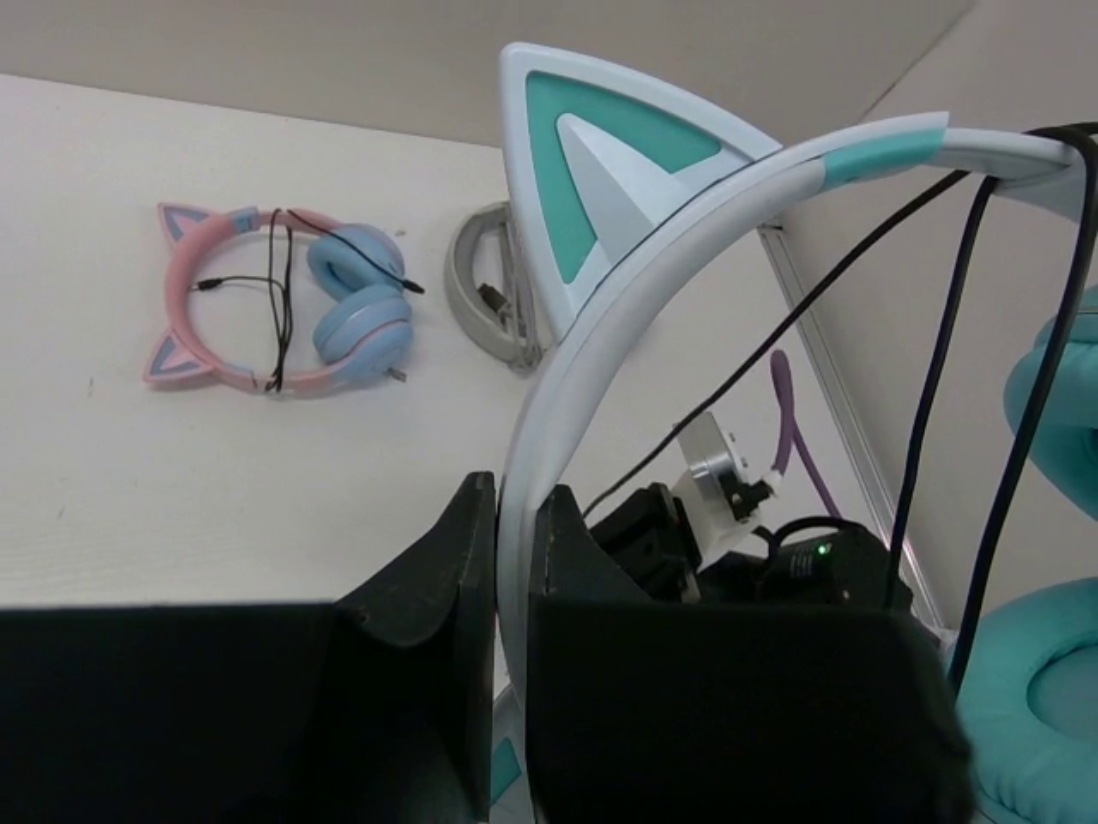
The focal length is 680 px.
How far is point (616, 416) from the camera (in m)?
0.715
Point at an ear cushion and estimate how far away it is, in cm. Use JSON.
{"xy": [345, 273], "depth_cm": 59.3}
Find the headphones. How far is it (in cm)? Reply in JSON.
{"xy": [364, 335], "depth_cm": 56.0}
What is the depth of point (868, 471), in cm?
84.6
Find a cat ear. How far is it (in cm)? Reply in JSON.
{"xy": [174, 364], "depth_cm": 53.3}
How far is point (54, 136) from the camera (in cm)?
59.8
